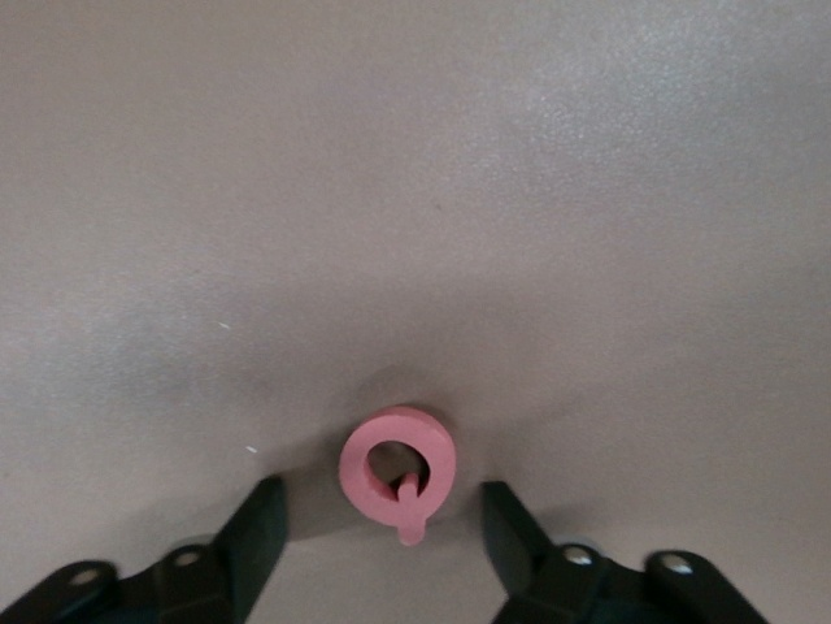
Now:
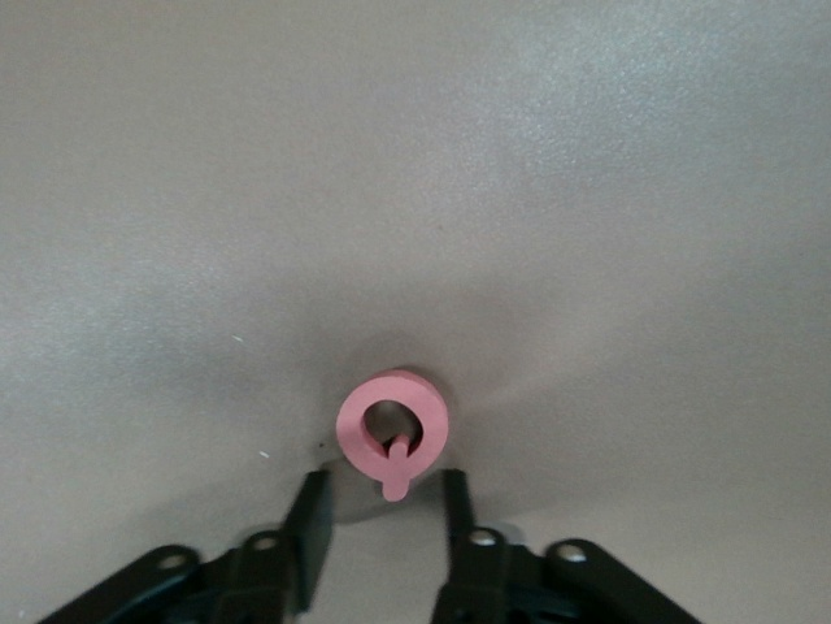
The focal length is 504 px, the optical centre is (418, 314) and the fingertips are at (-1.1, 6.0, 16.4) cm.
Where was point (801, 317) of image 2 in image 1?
[818, 327]
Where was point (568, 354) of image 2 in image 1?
[579, 370]
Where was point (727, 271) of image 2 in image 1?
[743, 284]
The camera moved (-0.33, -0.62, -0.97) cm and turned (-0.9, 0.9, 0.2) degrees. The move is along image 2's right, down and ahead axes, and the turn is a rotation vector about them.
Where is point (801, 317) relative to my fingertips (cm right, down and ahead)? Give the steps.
Same point in image 1: (818, 327)
Lens distortion: small
Corrected for the turn = (818, 327) rotated by (0.9, -0.9, -0.2) degrees = (805, 318)
Parallax in x = 805 − 801 = 4 px, too small to triangulate
Estimated depth ≈ 14.6 cm
Right of the camera = (x − centre x) × depth / focal length = (801 − 418) × 14.6 / 504 = 11.1 cm
Down from the camera = (y − centre y) × depth / focal length = (317 − 314) × 14.6 / 504 = 0.1 cm
Offset = (right, down, depth) − fingertips = (11.1, 0.1, 14.6) − (-1.1, 6.0, 16.4) = (12.2, -5.9, -1.8) cm
Would closing now pinch that exact spot? no
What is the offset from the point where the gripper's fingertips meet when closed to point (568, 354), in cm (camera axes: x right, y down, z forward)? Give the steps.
Same point in image 1: (579, 370)
Lens distortion: small
Corrected for the turn = (579, 370) rotated by (0.9, -0.9, -0.2) degrees = (570, 361)
Parallax in y = 361 − 354 = 7 px, too small to triangulate
Estimated depth ≈ 15.0 cm
Right of the camera = (x − centre x) × depth / focal length = (568 − 418) × 15.0 / 504 = 4.5 cm
Down from the camera = (y − centre y) × depth / focal length = (354 − 314) × 15.0 / 504 = 1.2 cm
Offset = (right, down, depth) − fingertips = (4.5, 1.2, 15.0) − (-1.1, 6.0, 16.4) = (5.6, -4.8, -1.4) cm
Would closing now pinch that exact spot? no
